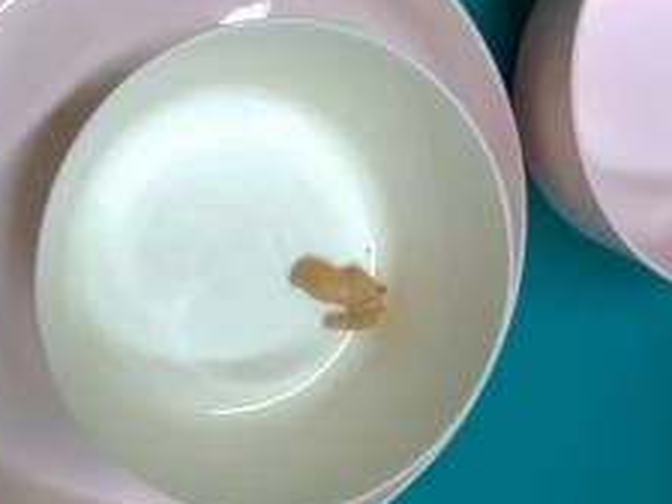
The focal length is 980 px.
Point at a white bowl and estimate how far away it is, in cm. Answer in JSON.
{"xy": [277, 151], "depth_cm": 26.8}
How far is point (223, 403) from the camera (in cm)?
27.7
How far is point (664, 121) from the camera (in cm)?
30.5
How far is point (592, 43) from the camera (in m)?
0.294
